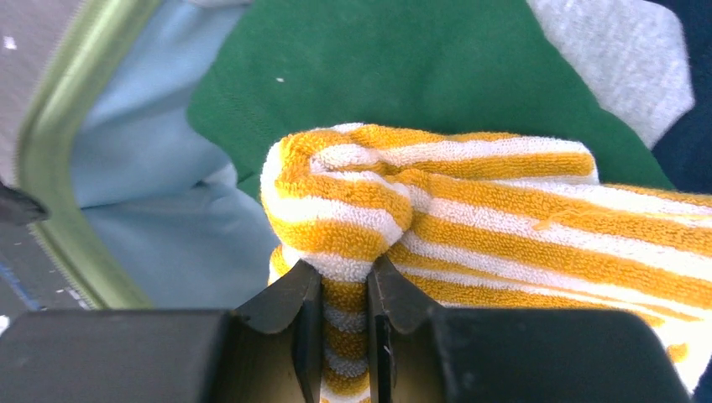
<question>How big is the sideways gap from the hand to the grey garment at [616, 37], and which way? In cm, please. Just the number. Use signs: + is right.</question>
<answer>12.8</answer>
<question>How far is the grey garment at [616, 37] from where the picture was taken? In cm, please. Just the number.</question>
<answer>16.9</answer>
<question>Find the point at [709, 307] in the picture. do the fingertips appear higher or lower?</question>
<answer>higher</answer>
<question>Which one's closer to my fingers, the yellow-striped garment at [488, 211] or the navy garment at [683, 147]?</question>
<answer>yellow-striped garment</answer>
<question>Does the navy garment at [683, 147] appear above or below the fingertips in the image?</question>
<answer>above</answer>
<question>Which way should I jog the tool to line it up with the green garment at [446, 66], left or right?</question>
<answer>right</answer>
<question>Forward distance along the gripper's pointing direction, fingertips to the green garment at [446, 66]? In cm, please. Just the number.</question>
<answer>6.9</answer>
